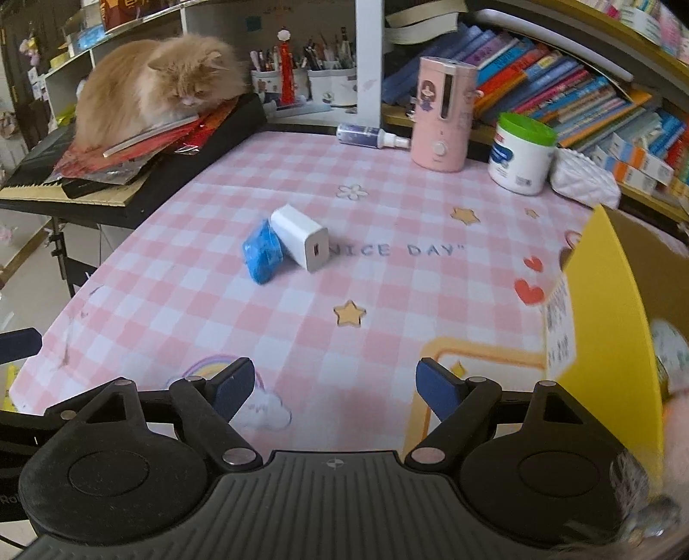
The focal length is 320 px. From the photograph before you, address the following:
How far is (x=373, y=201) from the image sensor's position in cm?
37.1

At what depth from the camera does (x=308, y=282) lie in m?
0.285

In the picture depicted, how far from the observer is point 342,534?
0.038m

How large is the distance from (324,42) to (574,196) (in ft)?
2.020

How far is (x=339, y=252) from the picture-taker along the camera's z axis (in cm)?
31.1

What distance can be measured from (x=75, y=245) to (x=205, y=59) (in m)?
1.112

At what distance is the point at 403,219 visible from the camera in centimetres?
34.6

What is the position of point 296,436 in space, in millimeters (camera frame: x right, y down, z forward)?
(-23, 96, 192)

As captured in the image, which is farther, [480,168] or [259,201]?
[480,168]

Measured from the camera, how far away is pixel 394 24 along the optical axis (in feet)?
1.274

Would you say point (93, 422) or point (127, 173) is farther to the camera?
point (127, 173)

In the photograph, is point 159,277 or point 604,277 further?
point 159,277

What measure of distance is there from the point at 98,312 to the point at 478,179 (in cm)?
50.7

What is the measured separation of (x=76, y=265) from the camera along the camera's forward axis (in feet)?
2.927

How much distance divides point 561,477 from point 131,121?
0.632m

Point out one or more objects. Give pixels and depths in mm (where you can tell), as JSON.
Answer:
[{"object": "crumpled blue packet", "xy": [262, 253], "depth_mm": 270}, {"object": "orange cat", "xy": [159, 86], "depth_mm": 380}, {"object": "yellow cardboard box", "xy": [612, 310]}, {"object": "white charger block", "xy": [302, 242], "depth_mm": 264}]

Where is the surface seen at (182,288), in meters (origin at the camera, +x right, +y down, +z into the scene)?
(-0.140, 0.001, 0.283)

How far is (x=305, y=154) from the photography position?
469 millimetres
